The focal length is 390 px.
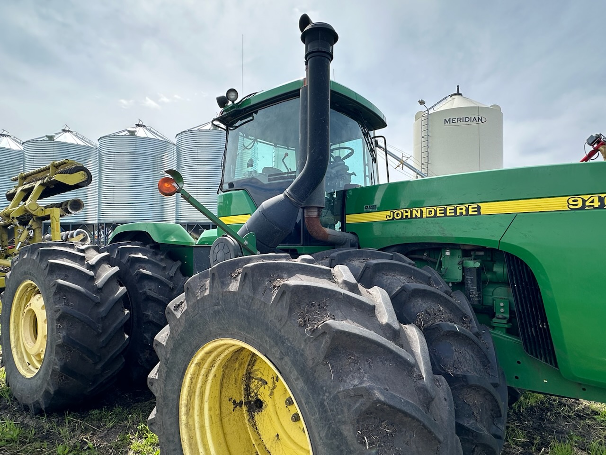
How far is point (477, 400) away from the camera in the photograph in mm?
1789

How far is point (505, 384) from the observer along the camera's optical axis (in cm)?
207

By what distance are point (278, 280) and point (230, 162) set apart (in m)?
2.04

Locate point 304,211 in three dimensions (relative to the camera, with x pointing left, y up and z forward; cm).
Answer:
(-1, 11, 266)

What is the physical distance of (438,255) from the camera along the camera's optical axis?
104 inches

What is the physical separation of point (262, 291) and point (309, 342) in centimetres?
31

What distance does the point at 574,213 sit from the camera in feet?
6.51

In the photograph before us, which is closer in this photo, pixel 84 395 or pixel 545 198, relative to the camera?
pixel 545 198

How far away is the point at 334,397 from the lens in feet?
4.19

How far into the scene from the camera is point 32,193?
612cm

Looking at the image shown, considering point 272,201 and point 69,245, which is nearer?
point 272,201

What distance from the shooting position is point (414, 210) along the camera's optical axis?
262 cm

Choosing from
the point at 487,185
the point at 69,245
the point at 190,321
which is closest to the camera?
the point at 190,321

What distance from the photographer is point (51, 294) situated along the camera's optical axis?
278cm

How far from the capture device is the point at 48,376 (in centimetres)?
273

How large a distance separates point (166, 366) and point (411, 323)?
3.96 ft

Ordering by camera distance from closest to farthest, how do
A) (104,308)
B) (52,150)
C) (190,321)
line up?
1. (190,321)
2. (104,308)
3. (52,150)

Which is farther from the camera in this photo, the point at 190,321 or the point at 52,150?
the point at 52,150

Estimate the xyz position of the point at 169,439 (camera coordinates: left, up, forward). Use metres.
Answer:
(0.63, -0.99, 1.84)

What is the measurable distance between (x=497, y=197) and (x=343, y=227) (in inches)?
44.4

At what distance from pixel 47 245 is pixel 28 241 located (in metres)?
4.05

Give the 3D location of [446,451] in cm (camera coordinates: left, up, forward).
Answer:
(-46, -72, 126)

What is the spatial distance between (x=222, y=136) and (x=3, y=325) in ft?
32.2
